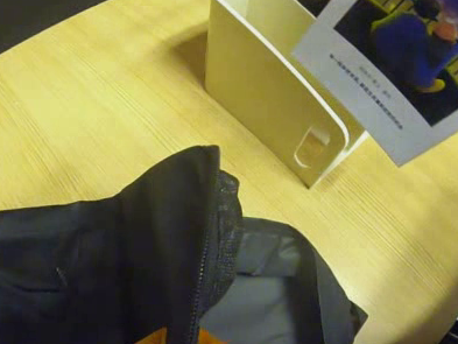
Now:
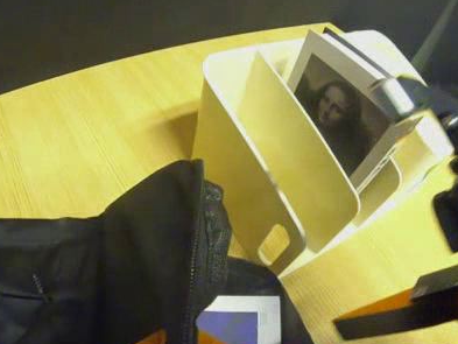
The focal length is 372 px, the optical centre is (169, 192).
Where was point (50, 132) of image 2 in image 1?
[56, 84]
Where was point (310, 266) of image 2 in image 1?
[348, 162]
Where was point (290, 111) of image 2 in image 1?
[301, 18]
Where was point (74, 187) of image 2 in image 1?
[94, 128]
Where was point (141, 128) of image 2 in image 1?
[147, 61]
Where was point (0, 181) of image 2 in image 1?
[19, 142]
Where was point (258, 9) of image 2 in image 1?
out of view
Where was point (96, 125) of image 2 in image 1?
[100, 68]
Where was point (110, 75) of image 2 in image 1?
[99, 19]
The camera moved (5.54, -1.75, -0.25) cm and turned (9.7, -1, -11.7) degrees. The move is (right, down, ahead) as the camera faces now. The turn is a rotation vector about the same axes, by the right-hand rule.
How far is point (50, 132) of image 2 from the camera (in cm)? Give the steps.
In image 1: (56, 84)
Lens distortion: too large to triangulate
Estimated depth: about 55.1 cm
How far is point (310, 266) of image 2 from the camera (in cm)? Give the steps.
In image 1: (348, 162)
Lens distortion: too large to triangulate
Estimated depth: about 46.3 cm
